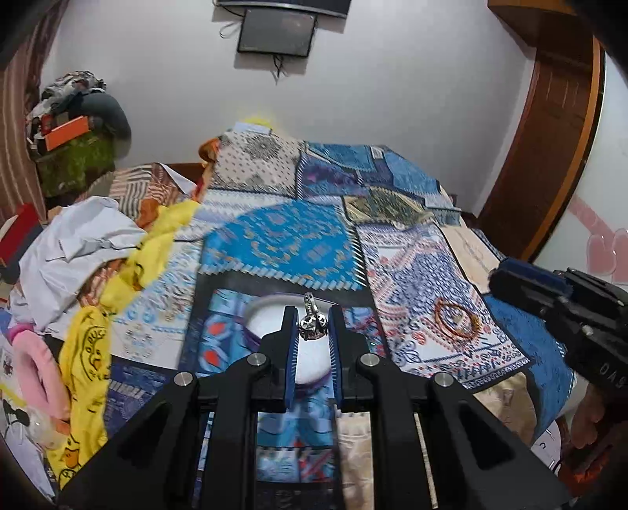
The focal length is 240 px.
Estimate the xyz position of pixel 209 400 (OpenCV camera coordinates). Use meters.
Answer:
(-0.035, 0.048, 0.063)

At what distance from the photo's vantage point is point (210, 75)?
3.284ft

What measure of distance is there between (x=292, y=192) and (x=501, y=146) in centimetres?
218.7

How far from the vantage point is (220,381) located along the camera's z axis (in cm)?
6.9

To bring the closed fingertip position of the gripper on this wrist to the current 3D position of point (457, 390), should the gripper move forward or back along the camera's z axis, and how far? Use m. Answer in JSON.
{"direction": "back", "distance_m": 0.073}

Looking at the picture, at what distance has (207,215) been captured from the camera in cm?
48.9

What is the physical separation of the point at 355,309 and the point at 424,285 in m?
0.092

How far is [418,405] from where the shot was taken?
0.202 feet

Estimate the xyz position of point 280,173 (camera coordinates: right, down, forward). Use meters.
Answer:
(-0.087, -0.202, 0.588)

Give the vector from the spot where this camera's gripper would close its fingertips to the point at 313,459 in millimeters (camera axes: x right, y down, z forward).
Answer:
(-1, 126, 7)

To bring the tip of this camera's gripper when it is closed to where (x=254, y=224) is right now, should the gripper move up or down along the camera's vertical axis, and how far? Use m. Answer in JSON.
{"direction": "up", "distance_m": 0.075}

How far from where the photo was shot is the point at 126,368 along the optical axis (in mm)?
197

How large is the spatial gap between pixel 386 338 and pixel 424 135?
66.63 inches

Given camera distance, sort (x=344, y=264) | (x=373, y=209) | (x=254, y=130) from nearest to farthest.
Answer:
(x=344, y=264) → (x=373, y=209) → (x=254, y=130)

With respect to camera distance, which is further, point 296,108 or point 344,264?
point 296,108

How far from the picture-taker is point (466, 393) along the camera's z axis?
2.16 inches

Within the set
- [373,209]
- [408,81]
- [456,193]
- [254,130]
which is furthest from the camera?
[456,193]

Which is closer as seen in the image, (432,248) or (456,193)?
(432,248)

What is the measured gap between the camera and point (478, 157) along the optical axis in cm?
162.3

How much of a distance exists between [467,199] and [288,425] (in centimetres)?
238.4

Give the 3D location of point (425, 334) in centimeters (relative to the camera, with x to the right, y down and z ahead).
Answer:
(11.4, 8.4, 22.0)

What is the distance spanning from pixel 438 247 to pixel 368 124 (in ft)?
4.391

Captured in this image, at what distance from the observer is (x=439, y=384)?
0.205 feet

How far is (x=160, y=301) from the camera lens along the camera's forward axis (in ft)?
0.797

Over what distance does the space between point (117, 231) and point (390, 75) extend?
1.602m

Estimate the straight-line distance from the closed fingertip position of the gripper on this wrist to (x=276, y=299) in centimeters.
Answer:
12.3

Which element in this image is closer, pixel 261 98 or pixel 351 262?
pixel 351 262
